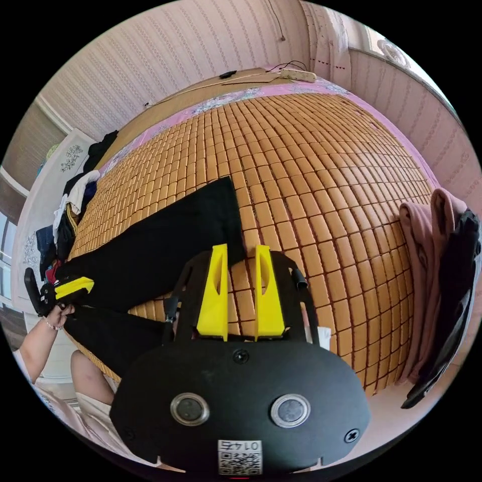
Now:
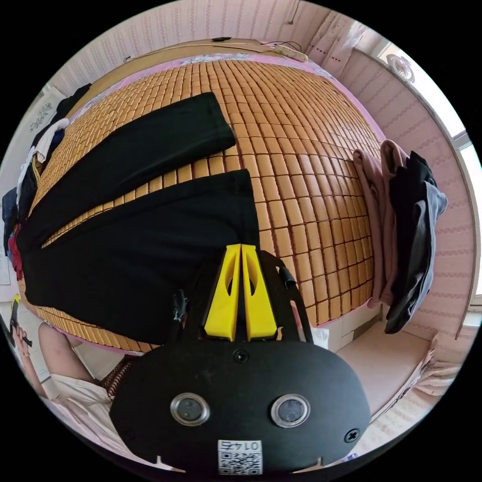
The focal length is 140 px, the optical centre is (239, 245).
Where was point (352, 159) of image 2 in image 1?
[398, 215]
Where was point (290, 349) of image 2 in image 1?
on the gripper
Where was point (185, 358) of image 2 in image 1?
on the gripper
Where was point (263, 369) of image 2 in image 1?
on the gripper
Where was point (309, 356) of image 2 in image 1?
on the gripper
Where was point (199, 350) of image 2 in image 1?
on the gripper
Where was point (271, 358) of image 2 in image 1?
on the gripper
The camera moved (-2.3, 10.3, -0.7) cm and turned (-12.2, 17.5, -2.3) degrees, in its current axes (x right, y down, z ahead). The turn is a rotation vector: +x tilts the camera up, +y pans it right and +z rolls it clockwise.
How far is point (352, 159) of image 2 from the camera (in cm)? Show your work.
Match in image 1: (398, 215)
Lens distortion: too large to triangulate
Estimated depth ≈ 20.2 cm
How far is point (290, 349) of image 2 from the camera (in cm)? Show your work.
Match in image 1: it moves with the camera, so can't triangulate
Estimated depth ≈ 4.4 cm
